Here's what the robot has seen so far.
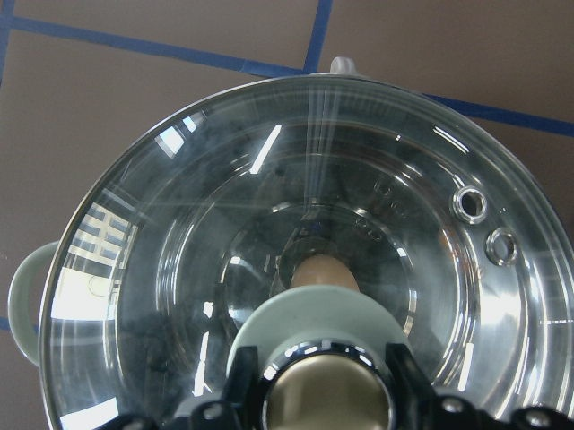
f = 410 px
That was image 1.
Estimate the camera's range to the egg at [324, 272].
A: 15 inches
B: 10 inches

B

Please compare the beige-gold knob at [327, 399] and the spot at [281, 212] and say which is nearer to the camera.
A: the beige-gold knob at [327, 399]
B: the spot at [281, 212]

A

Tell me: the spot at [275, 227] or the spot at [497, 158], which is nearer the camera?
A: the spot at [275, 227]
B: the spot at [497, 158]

B

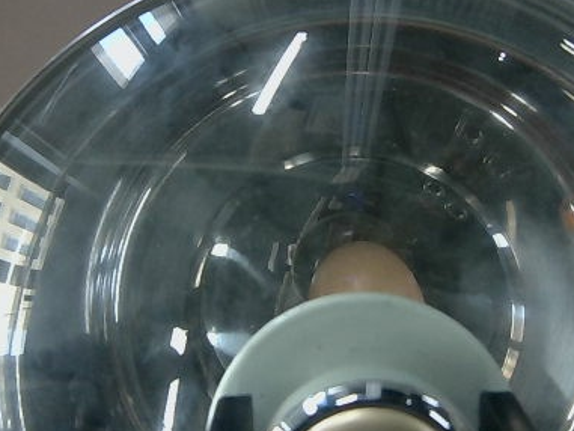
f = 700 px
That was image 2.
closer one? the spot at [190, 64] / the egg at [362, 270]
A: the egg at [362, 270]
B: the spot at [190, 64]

B

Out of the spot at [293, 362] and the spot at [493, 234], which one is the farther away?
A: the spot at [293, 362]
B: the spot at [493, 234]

B

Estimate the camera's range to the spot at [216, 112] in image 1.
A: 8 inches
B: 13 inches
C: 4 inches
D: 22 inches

A

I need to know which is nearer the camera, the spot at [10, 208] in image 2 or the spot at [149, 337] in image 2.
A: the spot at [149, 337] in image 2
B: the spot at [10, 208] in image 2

B

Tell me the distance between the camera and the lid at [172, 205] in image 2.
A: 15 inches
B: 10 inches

B

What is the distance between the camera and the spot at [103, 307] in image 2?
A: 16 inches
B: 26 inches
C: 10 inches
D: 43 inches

C

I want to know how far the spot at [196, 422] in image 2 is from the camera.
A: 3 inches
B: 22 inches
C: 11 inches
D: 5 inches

C

